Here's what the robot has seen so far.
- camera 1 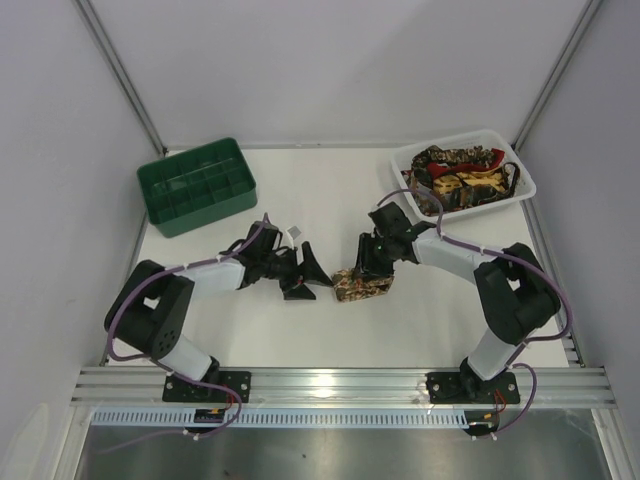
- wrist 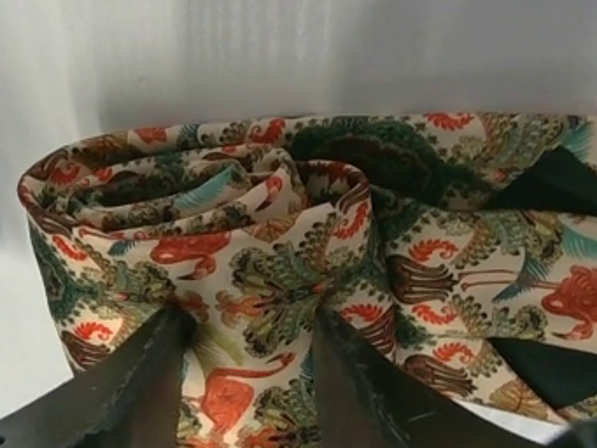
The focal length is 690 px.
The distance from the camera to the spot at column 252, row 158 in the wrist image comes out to 15.3 centimeters.
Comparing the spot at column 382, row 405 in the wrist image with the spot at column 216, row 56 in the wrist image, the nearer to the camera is the spot at column 382, row 405 in the wrist image.
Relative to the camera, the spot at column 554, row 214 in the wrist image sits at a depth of 14.2 centimeters.
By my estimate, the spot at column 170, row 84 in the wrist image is 17.4 centimeters from the camera.
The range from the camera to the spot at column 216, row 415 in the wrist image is 15.2 centimeters.
